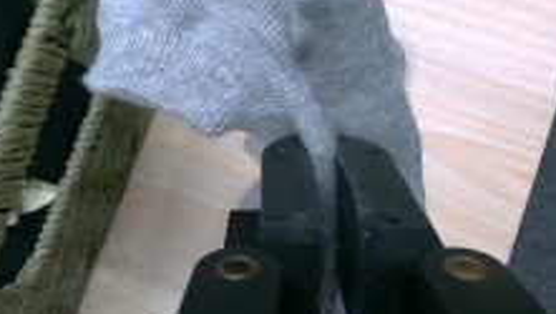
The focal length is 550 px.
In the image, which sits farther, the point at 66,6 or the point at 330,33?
the point at 66,6

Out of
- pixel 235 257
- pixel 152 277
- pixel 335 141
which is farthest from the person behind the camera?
pixel 152 277

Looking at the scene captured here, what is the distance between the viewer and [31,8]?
0.252 meters

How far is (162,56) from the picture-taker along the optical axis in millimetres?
98

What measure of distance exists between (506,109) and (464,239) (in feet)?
0.214

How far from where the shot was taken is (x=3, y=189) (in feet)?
0.509

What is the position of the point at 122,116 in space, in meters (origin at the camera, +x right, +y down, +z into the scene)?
(-0.064, -0.017, 0.224)

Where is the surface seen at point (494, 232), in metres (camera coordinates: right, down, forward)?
(0.101, 0.035, 0.256)

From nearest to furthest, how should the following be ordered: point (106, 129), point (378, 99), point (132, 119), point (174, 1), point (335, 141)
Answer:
point (174, 1) → point (335, 141) → point (378, 99) → point (106, 129) → point (132, 119)

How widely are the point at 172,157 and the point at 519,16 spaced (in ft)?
0.591

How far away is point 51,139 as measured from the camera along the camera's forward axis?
0.759 feet

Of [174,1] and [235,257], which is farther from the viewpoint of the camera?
[174,1]

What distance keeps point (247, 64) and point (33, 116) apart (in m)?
0.088

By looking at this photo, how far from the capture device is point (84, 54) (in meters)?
0.173

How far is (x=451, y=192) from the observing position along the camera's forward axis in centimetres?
25.8

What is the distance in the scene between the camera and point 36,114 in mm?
159

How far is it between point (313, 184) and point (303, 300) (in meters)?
0.019

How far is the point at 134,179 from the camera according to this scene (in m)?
0.265

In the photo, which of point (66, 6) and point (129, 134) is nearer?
point (66, 6)

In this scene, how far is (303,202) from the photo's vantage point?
0.280 ft

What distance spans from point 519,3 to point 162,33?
0.220 m

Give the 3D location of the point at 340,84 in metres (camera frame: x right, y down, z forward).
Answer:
(0.015, -0.017, 0.127)

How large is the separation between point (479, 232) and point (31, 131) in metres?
0.197
